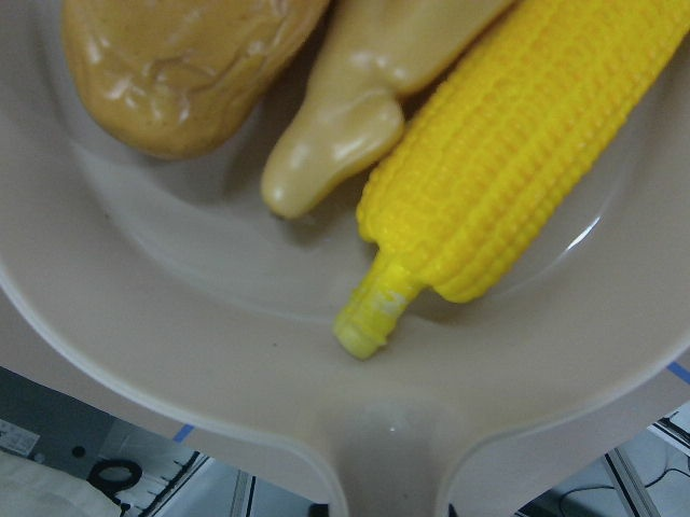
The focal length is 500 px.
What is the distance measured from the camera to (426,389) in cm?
16.1

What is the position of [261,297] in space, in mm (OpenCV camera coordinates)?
(-32, 14, 189)

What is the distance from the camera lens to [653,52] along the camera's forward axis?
153 millimetres

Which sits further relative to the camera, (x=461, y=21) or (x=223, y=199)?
(x=223, y=199)

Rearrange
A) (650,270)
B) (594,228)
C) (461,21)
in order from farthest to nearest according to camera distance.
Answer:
(594,228) > (650,270) > (461,21)

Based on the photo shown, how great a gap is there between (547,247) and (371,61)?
99 millimetres

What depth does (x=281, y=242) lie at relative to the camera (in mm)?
190

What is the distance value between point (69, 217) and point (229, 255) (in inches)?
2.14

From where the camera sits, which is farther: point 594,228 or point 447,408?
point 594,228

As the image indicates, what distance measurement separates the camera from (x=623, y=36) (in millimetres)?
150

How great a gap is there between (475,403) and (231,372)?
7.6 centimetres

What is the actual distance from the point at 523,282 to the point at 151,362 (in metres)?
0.135

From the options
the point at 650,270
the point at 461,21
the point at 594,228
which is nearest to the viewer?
the point at 461,21

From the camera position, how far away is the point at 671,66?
0.176 metres

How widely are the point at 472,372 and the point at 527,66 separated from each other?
0.318 feet

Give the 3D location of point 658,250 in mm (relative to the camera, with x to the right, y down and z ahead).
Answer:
(106, -4, 169)

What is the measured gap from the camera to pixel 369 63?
0.146 m

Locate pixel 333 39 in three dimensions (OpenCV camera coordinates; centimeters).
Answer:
(-0.3, -6.5, 14.7)

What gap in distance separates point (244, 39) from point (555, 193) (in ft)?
0.338

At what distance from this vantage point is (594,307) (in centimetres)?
17.3

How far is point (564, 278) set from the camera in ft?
0.620

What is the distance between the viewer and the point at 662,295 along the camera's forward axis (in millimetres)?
158

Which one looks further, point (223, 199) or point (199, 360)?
point (223, 199)
